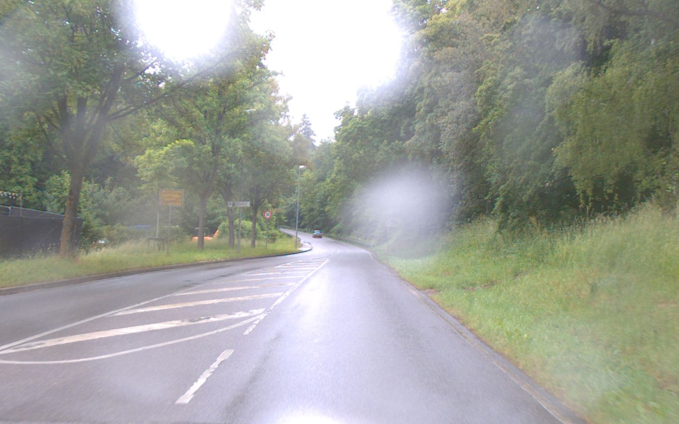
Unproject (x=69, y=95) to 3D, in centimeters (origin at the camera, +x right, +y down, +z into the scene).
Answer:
(-863, -356, 2518)

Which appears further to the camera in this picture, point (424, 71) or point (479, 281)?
point (424, 71)

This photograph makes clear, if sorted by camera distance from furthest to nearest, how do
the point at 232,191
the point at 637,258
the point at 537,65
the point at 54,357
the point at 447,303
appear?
the point at 232,191 → the point at 537,65 → the point at 447,303 → the point at 637,258 → the point at 54,357

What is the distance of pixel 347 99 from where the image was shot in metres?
60.9

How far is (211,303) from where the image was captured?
1567 centimetres

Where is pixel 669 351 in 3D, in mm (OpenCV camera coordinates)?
(4182, 1683, 9803)

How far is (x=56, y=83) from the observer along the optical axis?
2304cm

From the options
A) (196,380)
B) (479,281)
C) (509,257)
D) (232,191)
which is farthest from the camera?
(232,191)

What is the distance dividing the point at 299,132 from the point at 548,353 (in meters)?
56.1

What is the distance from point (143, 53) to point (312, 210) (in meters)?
37.1

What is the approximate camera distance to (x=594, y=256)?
1835 cm

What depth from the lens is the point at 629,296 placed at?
13318 millimetres

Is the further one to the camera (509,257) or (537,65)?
(537,65)

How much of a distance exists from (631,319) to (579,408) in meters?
5.81

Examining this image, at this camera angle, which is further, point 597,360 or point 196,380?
point 597,360

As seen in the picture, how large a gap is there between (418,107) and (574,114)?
35147mm

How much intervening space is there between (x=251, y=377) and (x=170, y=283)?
45.4ft

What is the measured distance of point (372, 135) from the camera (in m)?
56.0

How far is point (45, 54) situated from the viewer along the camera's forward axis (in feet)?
76.7

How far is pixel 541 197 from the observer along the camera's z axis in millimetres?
25596

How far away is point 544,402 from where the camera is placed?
7.04 meters

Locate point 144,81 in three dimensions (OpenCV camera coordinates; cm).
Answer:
(-683, -434, 2752)

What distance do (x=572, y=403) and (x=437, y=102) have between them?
38274 mm
